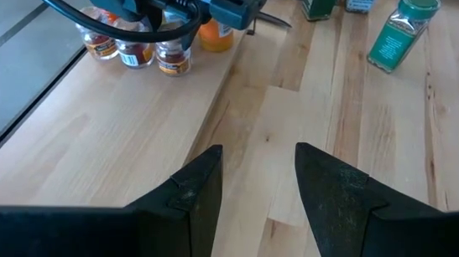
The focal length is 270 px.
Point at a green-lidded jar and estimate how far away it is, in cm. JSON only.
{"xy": [419, 5], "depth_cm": 33.0}
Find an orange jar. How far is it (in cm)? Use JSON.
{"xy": [216, 33], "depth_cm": 34.7}
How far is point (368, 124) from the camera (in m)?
0.36
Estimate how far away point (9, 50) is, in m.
1.61
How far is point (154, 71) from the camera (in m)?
0.35
